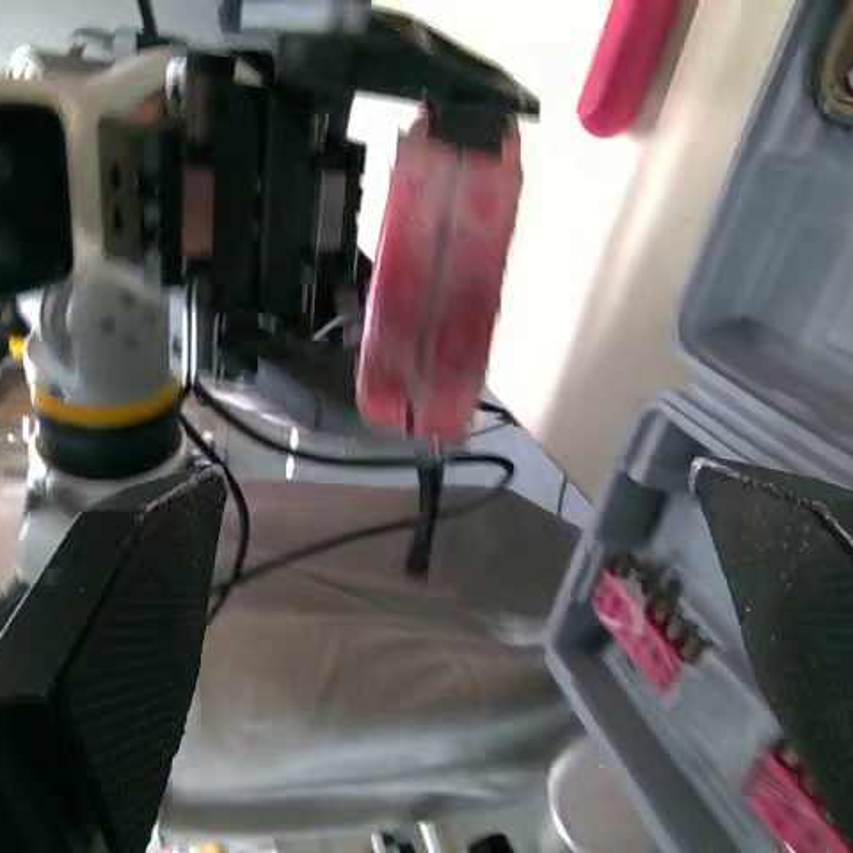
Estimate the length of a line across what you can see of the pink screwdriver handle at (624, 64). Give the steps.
Physical span ≈ 2.5 cm
Edge pixels: (593, 53), (656, 75)
Apparent span = √((656 - 593)² + (75 - 53)²) = 67 px
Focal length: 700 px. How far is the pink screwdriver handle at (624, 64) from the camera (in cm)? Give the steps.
Distance = focal length × physical span / apparent span = 700 × 2.5 / 67 = 26.1 cm
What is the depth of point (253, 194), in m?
0.165
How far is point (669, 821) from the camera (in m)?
0.212
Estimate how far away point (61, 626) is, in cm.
6.0
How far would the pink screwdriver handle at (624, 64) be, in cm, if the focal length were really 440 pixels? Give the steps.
Distance = focal length × physical span / apparent span = 440 × 2.5 / 67 = 16.4 cm
